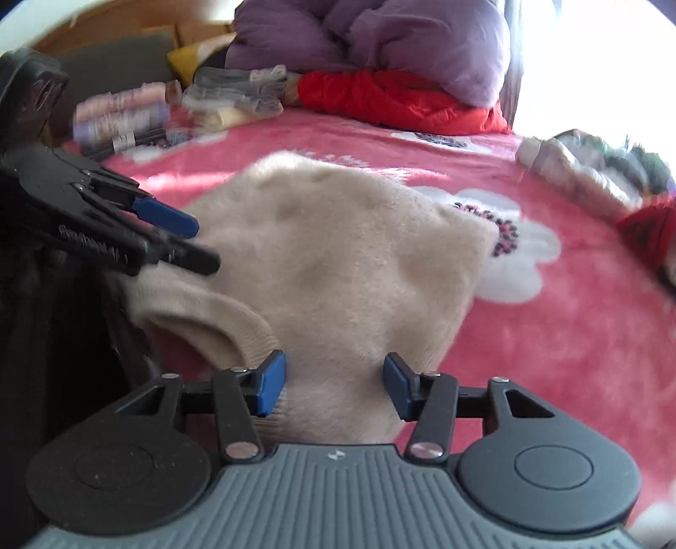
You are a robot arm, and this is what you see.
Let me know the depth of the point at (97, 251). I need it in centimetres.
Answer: 12.5 cm
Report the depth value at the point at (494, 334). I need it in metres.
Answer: 0.222 m
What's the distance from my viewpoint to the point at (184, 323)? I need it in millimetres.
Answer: 158 mm
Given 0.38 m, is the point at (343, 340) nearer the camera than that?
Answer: Yes
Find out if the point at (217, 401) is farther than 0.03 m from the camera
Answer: Yes
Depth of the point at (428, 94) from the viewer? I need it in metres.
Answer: 0.645 m
